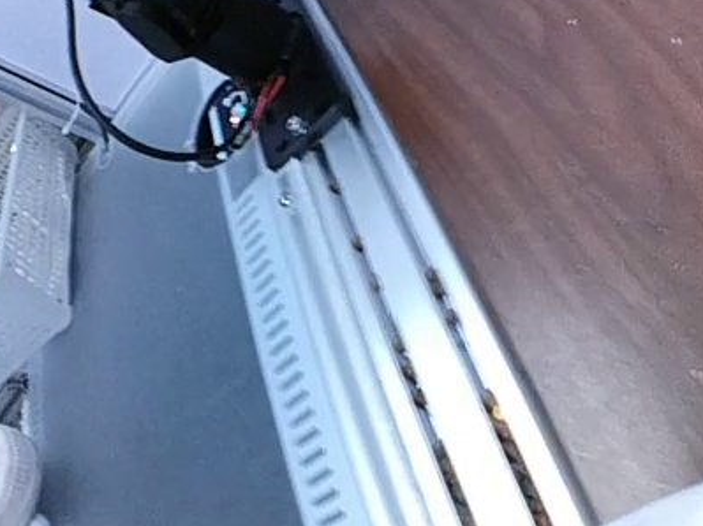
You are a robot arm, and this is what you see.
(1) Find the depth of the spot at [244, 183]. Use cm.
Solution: 39.6
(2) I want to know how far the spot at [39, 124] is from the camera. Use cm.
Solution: 61.1
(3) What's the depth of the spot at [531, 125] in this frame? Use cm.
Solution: 25.6
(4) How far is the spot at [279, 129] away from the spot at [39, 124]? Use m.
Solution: 0.399
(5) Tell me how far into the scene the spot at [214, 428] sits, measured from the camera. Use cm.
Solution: 34.1
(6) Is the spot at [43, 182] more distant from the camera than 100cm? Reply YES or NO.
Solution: NO
